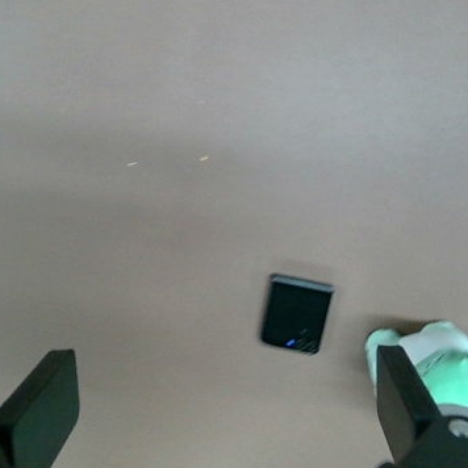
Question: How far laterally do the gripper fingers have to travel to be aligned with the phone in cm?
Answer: Right by 5.7 centimeters

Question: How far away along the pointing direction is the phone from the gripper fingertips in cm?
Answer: Around 40.7 centimeters

